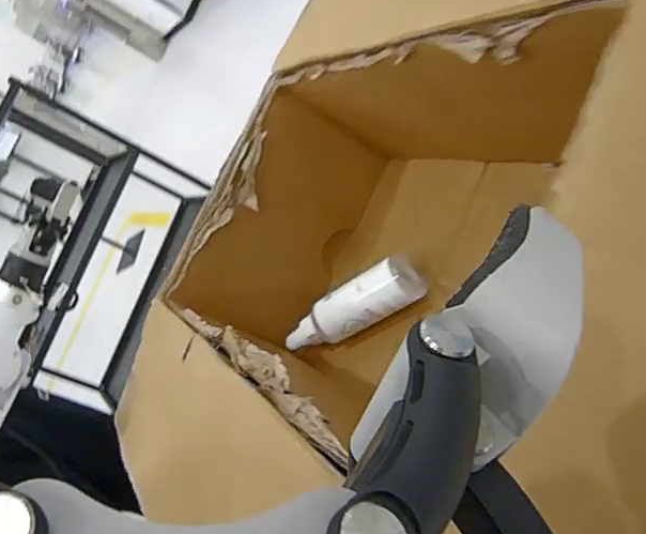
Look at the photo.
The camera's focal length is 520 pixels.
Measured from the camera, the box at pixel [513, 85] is 32 centimetres away.
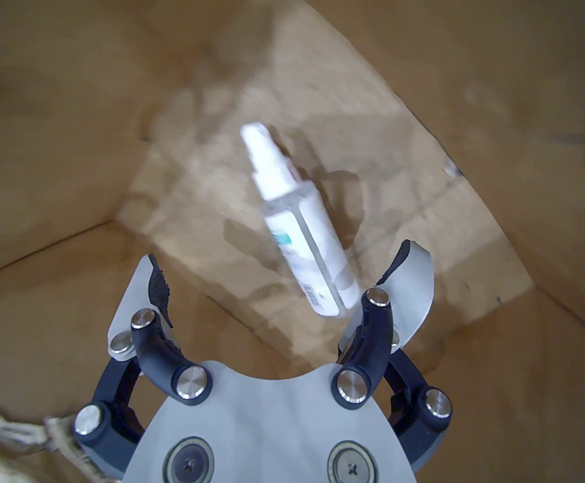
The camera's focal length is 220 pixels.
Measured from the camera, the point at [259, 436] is 7 centimetres away.
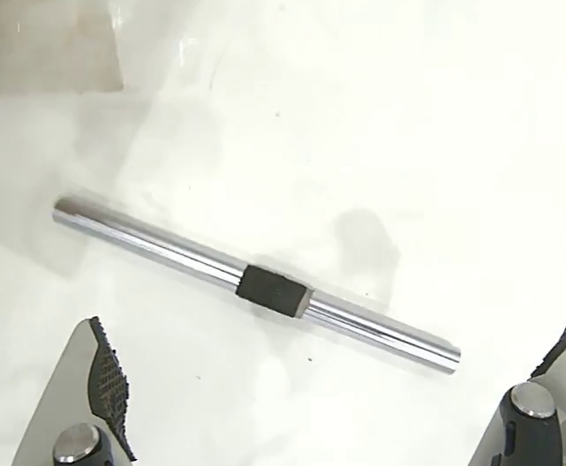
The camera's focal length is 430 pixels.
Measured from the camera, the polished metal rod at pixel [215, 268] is 23 centimetres away.
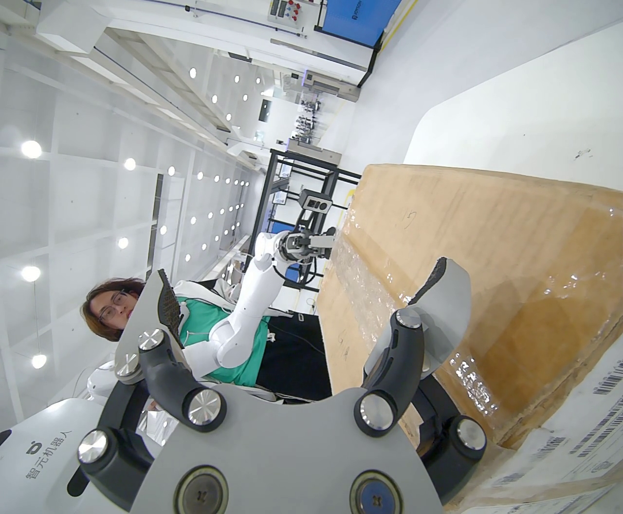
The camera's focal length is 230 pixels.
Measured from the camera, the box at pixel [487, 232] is 12 centimetres away.
